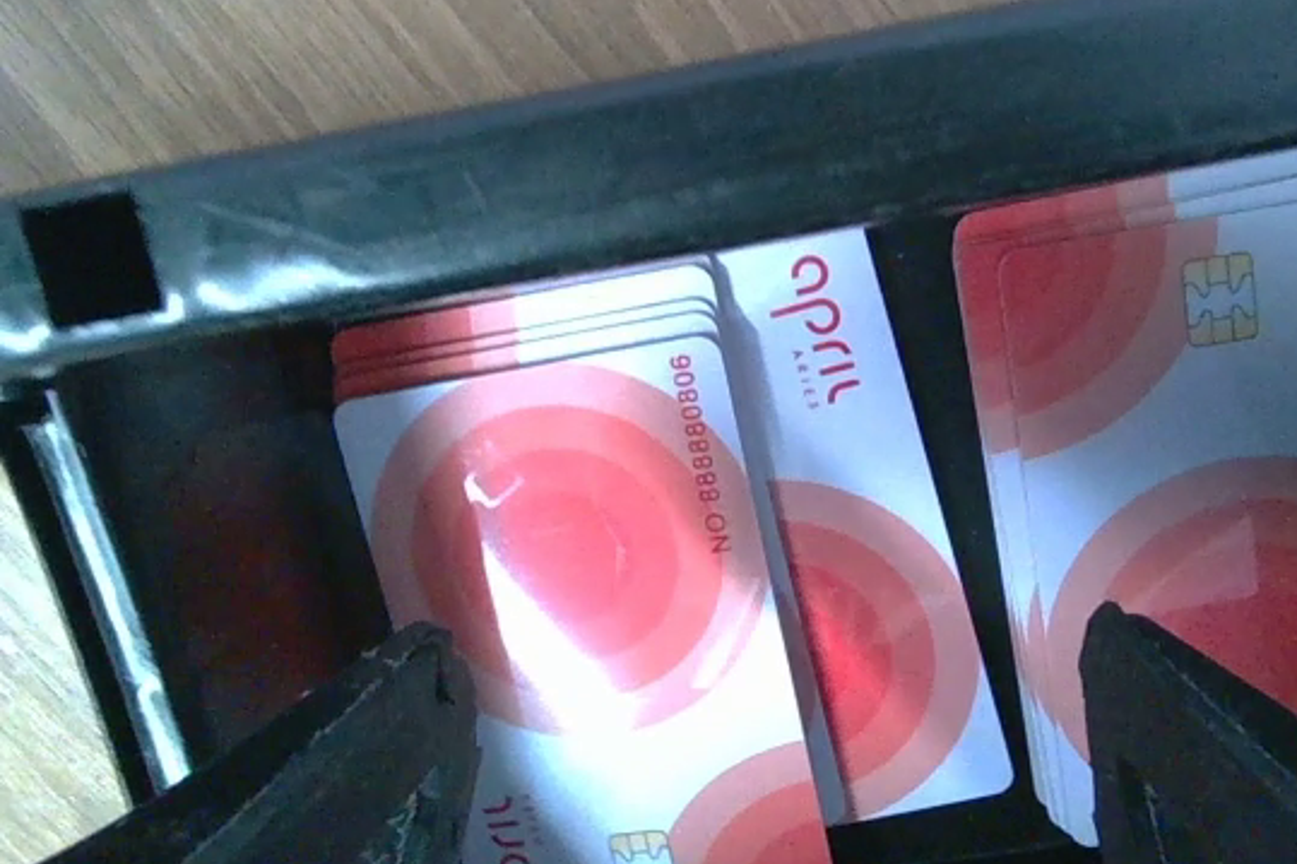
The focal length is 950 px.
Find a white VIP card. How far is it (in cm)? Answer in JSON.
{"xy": [804, 316], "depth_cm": 11.7}
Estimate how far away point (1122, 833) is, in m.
0.084
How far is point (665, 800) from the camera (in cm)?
12.8
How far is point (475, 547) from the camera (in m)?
0.120
